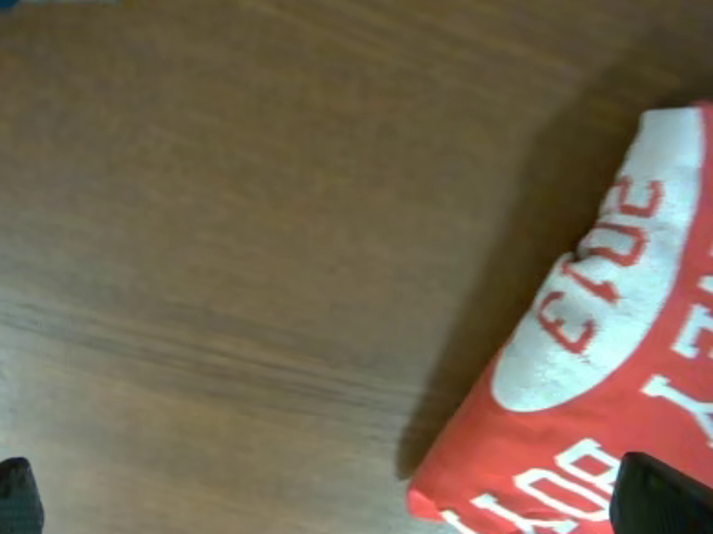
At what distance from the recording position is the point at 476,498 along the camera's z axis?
0.264 metres

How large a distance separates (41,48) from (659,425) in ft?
0.949

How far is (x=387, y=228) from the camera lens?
0.867 ft

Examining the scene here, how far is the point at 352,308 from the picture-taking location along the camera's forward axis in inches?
10.77

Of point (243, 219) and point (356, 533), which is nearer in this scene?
point (243, 219)

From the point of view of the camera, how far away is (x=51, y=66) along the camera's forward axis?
0.240 m

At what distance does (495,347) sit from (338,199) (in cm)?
10.2

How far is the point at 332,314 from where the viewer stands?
274mm

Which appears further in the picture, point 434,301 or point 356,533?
point 356,533

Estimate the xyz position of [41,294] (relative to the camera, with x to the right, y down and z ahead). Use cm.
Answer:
(-14.5, 1.3, 26.5)

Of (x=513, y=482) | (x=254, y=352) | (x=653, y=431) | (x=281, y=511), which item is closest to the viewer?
(x=653, y=431)

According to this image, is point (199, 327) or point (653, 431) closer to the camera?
point (653, 431)

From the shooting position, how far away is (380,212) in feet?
0.860

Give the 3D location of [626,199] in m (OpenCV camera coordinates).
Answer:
(0.106, -0.027, 0.238)

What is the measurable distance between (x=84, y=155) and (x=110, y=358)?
0.094 metres

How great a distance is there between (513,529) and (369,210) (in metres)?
0.156

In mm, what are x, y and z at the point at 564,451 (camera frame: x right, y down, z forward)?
(85, 75, 243)

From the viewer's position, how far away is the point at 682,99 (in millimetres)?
255

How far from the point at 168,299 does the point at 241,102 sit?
3.72 inches

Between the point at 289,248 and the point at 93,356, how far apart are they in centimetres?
10.7

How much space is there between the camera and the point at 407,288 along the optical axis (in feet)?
0.892

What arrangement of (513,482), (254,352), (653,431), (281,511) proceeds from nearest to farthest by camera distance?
(653,431)
(513,482)
(254,352)
(281,511)

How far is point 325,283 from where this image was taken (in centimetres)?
27.0
